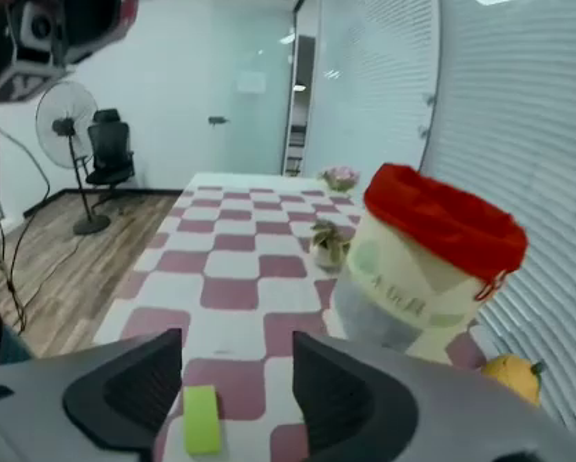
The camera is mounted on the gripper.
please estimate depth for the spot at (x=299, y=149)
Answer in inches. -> 103.2 in
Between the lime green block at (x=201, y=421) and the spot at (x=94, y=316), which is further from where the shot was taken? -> the spot at (x=94, y=316)
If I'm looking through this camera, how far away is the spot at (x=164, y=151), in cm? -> 213.7 cm
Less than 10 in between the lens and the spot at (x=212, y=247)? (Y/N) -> N
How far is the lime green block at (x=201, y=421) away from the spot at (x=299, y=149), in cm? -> 278.1 cm
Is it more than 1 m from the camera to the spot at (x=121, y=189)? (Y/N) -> Y
